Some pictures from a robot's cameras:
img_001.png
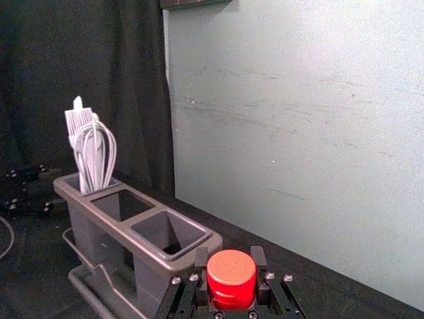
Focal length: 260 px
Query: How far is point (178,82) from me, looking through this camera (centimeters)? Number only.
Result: 92.2
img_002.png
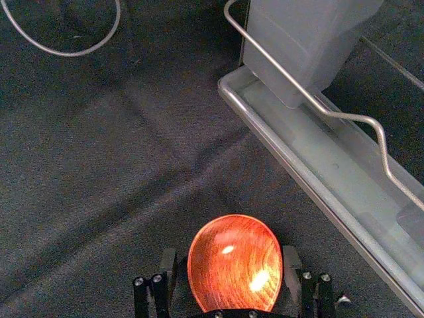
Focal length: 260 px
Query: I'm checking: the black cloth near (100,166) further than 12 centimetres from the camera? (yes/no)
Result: Yes.
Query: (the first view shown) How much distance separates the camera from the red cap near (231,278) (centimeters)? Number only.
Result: 12.6
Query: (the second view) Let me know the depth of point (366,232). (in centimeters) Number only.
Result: 19.1
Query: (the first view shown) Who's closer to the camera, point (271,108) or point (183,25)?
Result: point (271,108)
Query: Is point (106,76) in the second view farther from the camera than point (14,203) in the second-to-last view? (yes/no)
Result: No.
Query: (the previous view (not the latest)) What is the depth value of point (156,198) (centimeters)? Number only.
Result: 64.2
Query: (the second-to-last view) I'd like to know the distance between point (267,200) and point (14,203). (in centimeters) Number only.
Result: 64.6
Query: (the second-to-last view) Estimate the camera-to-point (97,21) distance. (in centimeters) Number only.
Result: 75.9
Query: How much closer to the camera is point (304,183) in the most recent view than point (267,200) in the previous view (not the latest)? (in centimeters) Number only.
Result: 60.7
